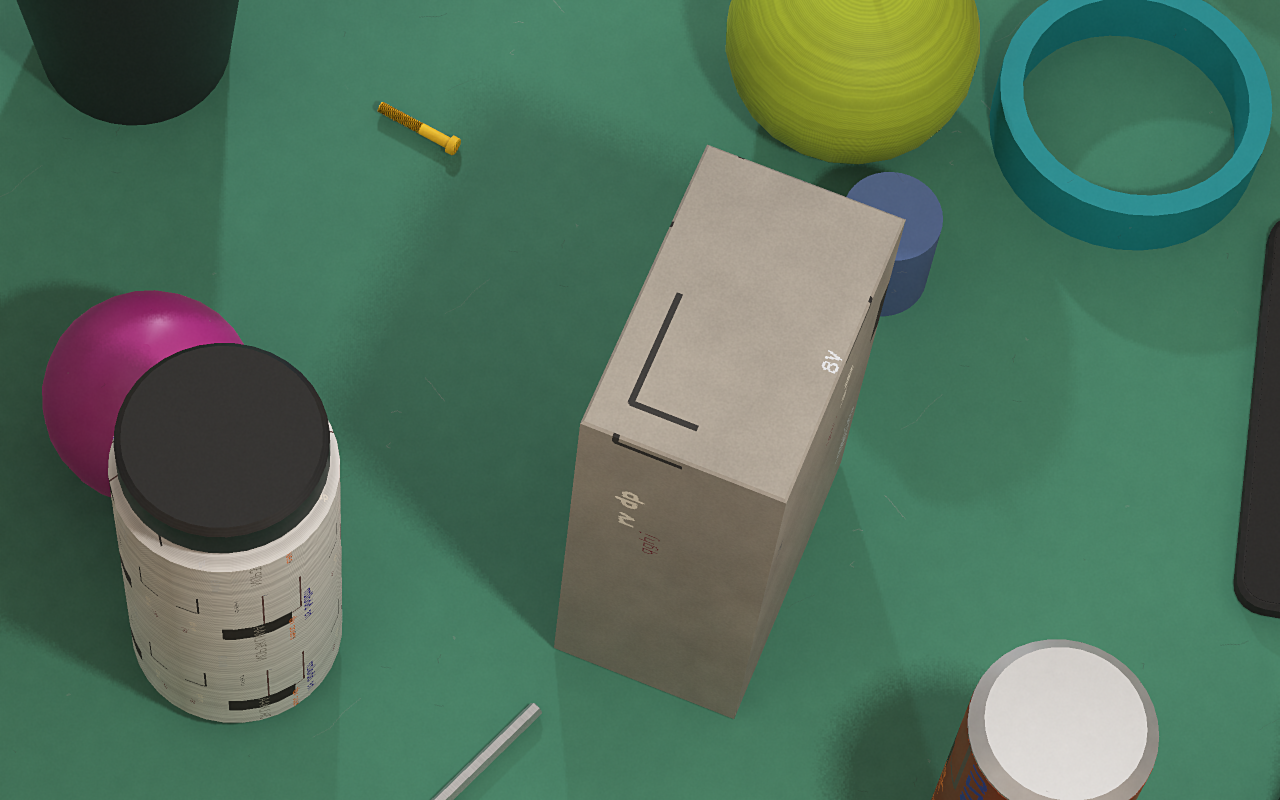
The camera is separated from the jar at pixel column 229, row 531 by 102.8cm.
The image puts the spot at column 917, row 287 at a depth of 122.1cm.
From the look of it, the bolt at pixel column 421, row 128 is 124.4cm from the camera.
Of the two, the spot at column 4, row 78 and the box at pixel column 720, row 428, the farther is the spot at column 4, row 78.
From the viewpoint of this photo, the spot at column 805, row 206 is 105.9cm away.
The depth of the spot at column 469, row 714 is 115.9cm.
The camera sees the spot at column 687, row 686 at a depth of 115.5cm.
